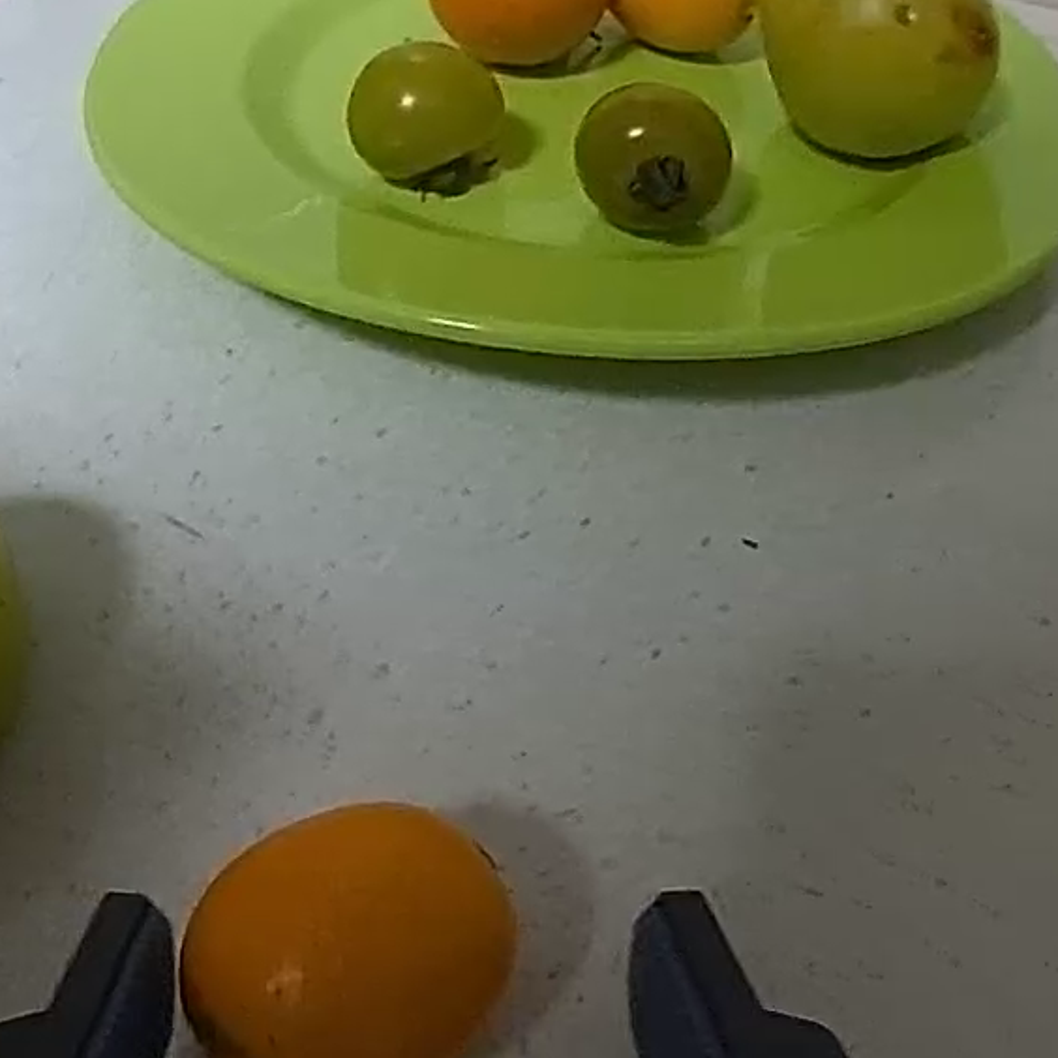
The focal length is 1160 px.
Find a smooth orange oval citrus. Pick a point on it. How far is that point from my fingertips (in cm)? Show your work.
Where the fingertips would meet: at (409, 923), depth ≈ 12.9 cm
Smooth orange oval citrus: at (347, 953), depth ≈ 10.7 cm
Forward = object depth - fingertip depth = 10.7 - 12.9 = -2.2 cm
Right of the fingertips ≈ -0.6 cm
Down from the fingertips ≈ -0.3 cm
Total distance = sqrt(forward^2 + right^2 + down^2) = sqrt((-2.2)^2 + (-0.6)^2 + (-0.3)^2) = 2.3 cm
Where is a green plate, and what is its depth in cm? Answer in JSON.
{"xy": [235, 201], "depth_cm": 20.1}
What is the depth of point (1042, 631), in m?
0.15
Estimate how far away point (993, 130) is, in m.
0.20
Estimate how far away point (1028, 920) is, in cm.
12.9
